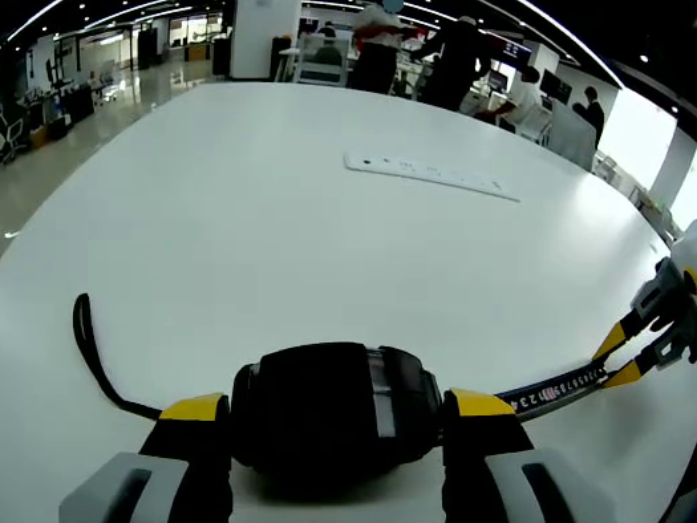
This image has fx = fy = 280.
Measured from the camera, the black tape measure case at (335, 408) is 7 centimeters away.
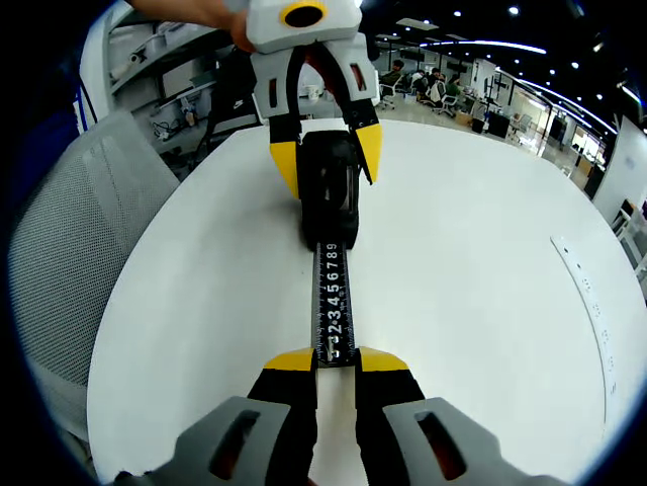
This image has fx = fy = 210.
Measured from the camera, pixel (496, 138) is 311 centimeters away.
